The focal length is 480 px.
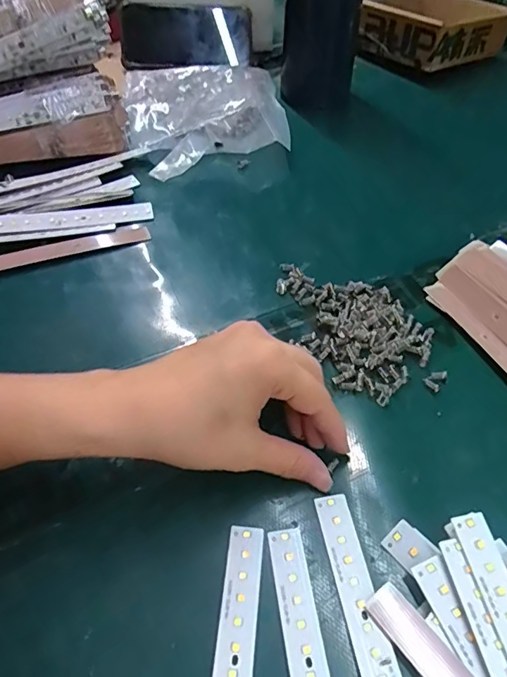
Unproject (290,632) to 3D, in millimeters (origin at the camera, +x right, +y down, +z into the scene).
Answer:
(17, 135, 220)

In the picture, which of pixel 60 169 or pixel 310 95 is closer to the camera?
pixel 60 169

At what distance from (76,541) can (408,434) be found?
195 mm

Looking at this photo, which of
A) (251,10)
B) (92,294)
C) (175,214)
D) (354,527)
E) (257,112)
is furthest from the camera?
(251,10)

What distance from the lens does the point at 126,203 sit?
16.69 inches

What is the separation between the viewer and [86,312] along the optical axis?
1.187ft

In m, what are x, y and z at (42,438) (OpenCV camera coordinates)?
(-0.097, 0.046, 0.220)

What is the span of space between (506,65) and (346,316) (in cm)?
52.1

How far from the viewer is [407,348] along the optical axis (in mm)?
322

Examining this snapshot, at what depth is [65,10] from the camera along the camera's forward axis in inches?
17.32

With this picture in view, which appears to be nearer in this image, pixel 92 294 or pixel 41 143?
pixel 92 294

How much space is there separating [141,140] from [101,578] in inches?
16.54

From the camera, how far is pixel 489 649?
8.11 inches

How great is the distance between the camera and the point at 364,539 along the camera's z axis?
0.817 ft

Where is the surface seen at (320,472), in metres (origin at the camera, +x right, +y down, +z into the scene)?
(0.036, 0.073, 0.261)

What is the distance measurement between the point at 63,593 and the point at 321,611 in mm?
125

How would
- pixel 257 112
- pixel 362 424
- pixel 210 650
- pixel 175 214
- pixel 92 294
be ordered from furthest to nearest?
1. pixel 257 112
2. pixel 175 214
3. pixel 92 294
4. pixel 362 424
5. pixel 210 650

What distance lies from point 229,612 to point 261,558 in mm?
28

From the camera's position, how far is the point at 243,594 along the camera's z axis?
9.07 inches

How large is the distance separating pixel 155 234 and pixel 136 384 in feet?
0.699

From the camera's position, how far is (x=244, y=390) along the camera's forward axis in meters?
0.224

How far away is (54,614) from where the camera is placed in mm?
227

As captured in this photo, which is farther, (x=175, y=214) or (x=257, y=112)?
(x=257, y=112)
